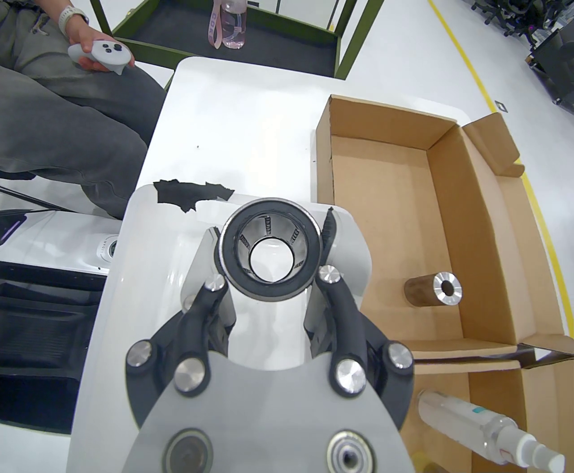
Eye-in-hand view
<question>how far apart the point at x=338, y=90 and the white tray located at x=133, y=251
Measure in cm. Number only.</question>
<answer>42.3</answer>
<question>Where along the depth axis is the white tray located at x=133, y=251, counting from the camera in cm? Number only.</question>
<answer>18.4</answer>
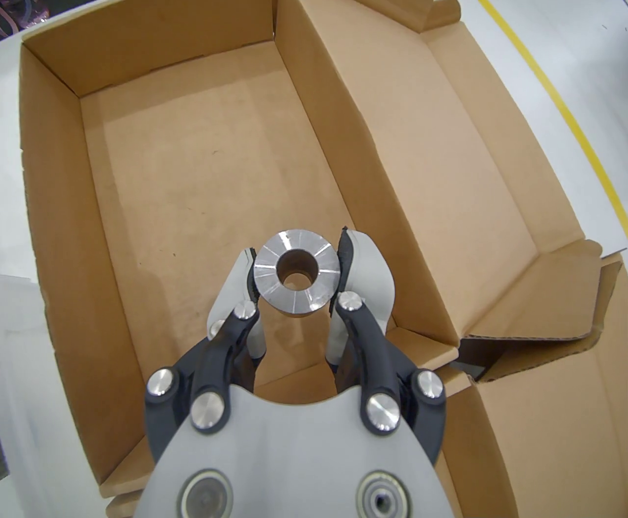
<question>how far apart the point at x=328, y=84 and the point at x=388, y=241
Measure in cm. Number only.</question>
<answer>12.4</answer>
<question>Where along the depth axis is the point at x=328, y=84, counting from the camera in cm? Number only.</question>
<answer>16.9</answer>
